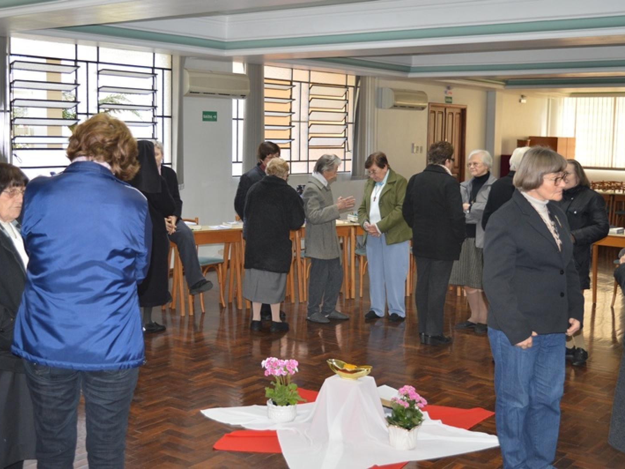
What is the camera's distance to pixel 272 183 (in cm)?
657

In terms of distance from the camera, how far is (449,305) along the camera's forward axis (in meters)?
8.24

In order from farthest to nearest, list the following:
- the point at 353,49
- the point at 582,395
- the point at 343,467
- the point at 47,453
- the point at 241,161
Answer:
the point at 241,161
the point at 353,49
the point at 582,395
the point at 343,467
the point at 47,453

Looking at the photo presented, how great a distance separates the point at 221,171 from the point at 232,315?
3692 mm

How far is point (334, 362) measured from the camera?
441 cm

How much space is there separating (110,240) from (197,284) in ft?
15.2

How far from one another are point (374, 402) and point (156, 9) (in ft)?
12.6

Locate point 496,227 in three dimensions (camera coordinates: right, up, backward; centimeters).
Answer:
(83, 3, -356)

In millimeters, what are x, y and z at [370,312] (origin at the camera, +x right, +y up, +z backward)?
(553, -749, -7567)

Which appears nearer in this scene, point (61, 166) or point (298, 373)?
point (298, 373)

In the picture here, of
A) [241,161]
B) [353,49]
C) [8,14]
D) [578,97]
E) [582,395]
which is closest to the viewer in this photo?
[582,395]

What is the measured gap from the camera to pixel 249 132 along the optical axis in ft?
35.8

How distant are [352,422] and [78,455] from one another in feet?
4.78

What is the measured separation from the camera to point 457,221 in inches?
247

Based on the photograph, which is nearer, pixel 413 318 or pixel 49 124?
pixel 413 318

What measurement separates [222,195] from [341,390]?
274 inches

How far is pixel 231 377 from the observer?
5597mm

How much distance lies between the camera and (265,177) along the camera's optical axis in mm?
6605

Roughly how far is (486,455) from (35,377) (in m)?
2.50

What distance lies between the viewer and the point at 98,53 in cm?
953

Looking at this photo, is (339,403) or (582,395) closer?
(339,403)

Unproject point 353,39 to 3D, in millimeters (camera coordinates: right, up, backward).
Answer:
(464, 2182, -8844)

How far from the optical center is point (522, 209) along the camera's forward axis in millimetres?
3544
